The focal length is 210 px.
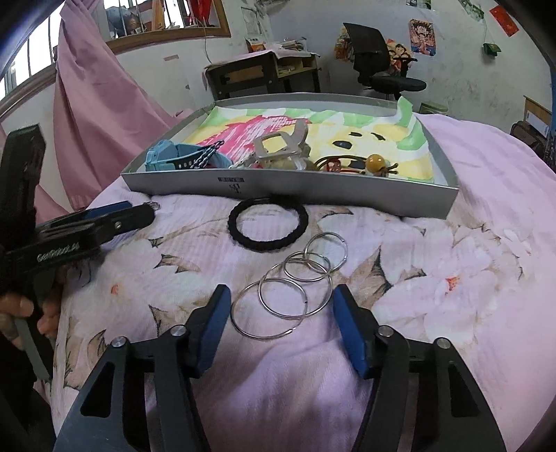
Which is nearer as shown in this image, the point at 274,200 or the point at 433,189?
the point at 433,189

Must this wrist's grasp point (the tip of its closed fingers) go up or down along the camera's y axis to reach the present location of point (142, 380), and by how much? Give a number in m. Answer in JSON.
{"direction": "down", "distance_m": 0.020}

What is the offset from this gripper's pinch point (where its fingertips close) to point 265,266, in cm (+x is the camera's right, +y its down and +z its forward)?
(-1.0, -1.7, 0.3)

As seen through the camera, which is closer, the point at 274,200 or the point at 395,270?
the point at 395,270

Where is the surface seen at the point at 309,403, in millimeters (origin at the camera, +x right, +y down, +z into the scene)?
(13, 71, 69)

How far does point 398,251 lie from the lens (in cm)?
12.0

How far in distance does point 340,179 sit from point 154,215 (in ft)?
0.496

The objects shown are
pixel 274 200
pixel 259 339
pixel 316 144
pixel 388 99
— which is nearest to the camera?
pixel 259 339

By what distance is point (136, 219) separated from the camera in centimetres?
14.1

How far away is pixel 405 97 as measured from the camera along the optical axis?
1405mm

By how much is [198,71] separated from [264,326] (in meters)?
1.208

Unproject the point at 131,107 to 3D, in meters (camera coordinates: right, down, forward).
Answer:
(-0.456, -0.392, 0.453)

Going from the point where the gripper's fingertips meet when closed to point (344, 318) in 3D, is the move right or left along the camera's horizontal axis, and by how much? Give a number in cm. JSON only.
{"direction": "right", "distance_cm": 2.9}

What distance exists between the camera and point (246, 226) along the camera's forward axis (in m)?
0.150

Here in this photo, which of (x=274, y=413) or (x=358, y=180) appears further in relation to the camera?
(x=358, y=180)

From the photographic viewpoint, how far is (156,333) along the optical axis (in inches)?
3.52

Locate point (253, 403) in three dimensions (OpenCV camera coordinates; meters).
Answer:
(-0.011, 0.074, 0.071)

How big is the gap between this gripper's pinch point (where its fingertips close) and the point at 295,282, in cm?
1.3

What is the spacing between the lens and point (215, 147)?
0.208 metres

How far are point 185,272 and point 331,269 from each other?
3.58 inches

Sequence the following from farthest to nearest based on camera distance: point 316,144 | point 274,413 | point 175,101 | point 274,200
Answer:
1. point 175,101
2. point 316,144
3. point 274,200
4. point 274,413

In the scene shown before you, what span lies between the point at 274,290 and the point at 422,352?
0.280ft

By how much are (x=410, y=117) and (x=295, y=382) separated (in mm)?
327

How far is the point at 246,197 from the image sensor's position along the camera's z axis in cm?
17.9

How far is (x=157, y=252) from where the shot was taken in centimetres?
13.1

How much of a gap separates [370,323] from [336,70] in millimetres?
2184

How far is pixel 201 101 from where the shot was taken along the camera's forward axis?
2.941 feet
